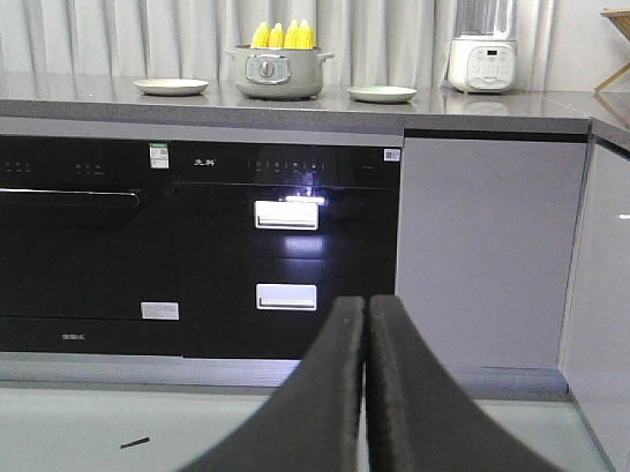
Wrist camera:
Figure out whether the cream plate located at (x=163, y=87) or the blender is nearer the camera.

The cream plate.

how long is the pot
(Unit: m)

0.23 m.

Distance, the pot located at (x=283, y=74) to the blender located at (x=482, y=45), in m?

0.66 m.

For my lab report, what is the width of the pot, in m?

0.13 m.

